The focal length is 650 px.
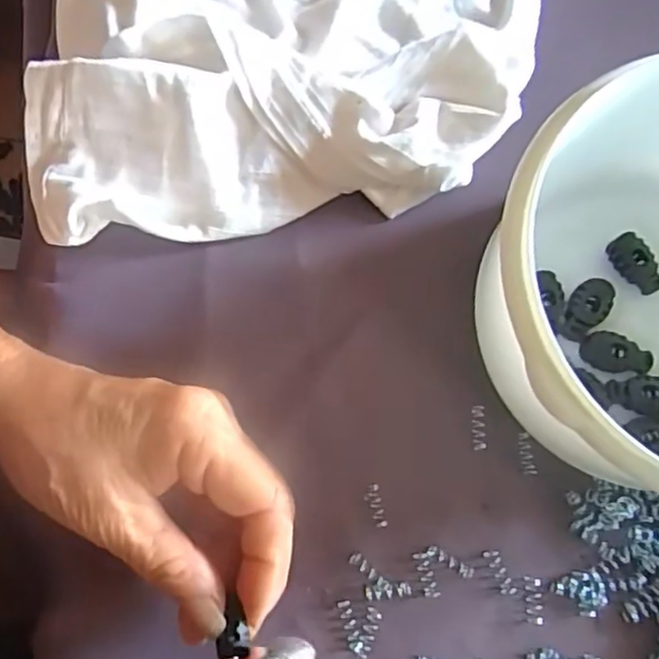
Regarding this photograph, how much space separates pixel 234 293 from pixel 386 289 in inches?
2.62

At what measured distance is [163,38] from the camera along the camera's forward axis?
27.5cm

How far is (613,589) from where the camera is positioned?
268 mm

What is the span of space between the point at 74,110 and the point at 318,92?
105 millimetres

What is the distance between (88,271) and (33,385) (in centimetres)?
7.8

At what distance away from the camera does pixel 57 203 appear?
27.4cm

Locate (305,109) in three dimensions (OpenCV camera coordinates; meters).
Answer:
(-0.011, -0.091, 0.279)

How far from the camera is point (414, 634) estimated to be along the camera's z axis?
25.6 centimetres

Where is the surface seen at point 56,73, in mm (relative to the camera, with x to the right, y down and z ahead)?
(-115, -107, 272)

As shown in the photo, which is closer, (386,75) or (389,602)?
(389,602)

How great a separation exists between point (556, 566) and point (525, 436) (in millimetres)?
54

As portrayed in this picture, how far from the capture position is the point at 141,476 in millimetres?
212

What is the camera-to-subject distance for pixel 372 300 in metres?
0.287

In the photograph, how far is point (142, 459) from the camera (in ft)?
0.691

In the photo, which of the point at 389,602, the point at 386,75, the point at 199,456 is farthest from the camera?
the point at 386,75

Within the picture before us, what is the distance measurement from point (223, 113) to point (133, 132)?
0.130 feet

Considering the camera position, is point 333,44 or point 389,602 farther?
point 333,44

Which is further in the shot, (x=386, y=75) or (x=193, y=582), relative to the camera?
(x=386, y=75)

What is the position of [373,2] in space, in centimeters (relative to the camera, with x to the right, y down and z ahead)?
(1.8, -14.1, 29.7)

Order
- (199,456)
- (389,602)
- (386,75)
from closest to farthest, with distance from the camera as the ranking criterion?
(199,456) < (389,602) < (386,75)

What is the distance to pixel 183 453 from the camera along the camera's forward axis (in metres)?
0.206

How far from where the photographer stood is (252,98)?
0.276 meters

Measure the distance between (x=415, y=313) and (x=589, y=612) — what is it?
14.1 centimetres
